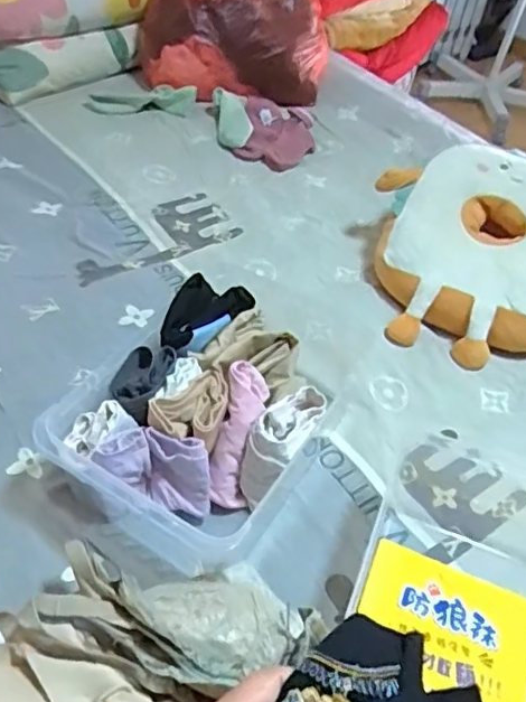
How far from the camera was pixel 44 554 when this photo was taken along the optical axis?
0.626m

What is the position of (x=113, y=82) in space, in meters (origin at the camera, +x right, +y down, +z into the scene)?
(-0.297, -0.532, 1.279)

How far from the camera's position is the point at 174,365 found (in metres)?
0.691

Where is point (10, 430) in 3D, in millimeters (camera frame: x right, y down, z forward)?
(-289, 91, 725)

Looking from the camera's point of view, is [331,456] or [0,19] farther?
[0,19]

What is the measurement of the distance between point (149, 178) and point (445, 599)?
0.768 metres

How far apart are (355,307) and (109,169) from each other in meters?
0.483

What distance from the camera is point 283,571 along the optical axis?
651 mm

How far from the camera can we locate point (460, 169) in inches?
35.97

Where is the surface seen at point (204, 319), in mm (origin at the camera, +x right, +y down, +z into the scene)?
(-65, -34, 715)

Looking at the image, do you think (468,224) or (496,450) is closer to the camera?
(496,450)

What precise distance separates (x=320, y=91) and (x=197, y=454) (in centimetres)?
88.3

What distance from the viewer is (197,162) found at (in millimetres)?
1087

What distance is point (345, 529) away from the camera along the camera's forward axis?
0.687 meters

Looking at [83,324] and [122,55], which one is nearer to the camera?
[83,324]

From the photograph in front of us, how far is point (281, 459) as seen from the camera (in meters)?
0.623

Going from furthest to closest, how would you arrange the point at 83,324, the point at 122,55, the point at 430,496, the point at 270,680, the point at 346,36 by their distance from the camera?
1. the point at 346,36
2. the point at 122,55
3. the point at 83,324
4. the point at 430,496
5. the point at 270,680

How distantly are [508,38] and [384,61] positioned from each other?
80.9cm

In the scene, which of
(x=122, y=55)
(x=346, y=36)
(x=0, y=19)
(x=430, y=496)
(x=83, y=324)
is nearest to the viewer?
(x=430, y=496)

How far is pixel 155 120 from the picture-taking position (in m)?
1.176

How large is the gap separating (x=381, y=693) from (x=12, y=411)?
0.548 m

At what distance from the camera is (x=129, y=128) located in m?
1.168

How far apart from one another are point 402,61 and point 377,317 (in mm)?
1084
